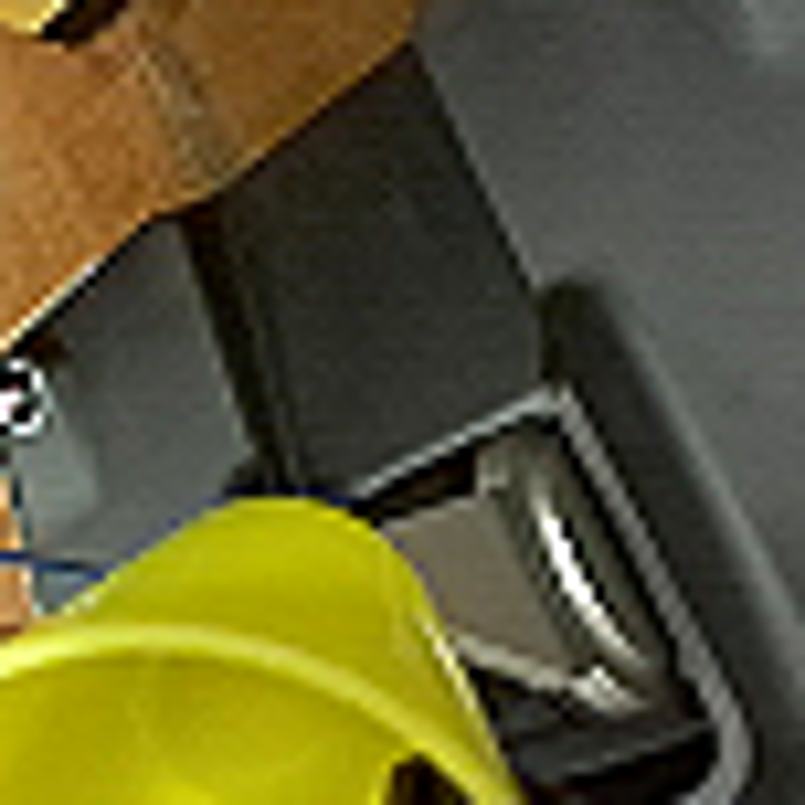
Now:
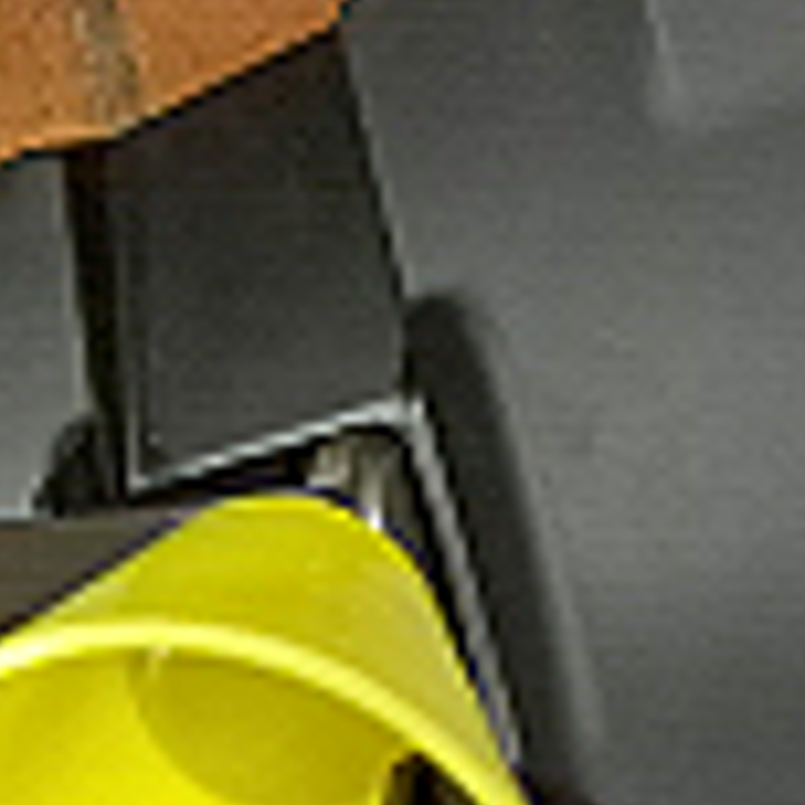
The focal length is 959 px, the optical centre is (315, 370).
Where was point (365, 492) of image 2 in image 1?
[529, 486]
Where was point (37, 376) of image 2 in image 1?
[195, 426]
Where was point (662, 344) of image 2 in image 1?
[804, 284]
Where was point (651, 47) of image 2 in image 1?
out of view
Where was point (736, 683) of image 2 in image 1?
out of view
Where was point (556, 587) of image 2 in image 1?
[743, 547]
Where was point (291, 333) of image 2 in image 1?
[426, 345]
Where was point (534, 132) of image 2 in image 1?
[629, 102]
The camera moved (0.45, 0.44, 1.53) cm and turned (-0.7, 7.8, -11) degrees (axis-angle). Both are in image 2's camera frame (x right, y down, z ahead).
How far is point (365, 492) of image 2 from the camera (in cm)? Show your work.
Match in image 1: (529, 486)
Lens distortion: small
Corrected for the turn = (529, 486) rotated by (0.7, -7.8, 11) degrees = (372, 498)
Disparity in x = 372 − 365 = 7 px, too small to triangulate
Estimated depth ≈ 36.2 cm
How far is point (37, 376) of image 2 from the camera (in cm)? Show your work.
Match in image 1: (195, 426)
Lens distortion: small
Corrected for the turn = (195, 426) rotated by (0.7, -7.8, 11) degrees = (52, 378)
Disparity in x = 52 − 37 = 15 px
Pixels from centre = 52 − 315 = -263 px
Depth = (focal length × move right − pixels from centre × move ahead) ÷ disparity = (959 × 0.45 − (-263) × 1.53) ÷ 15 = (431.55 − (-402.39)) ÷ 15 = 833.94 ÷ 15 = 55.6 cm
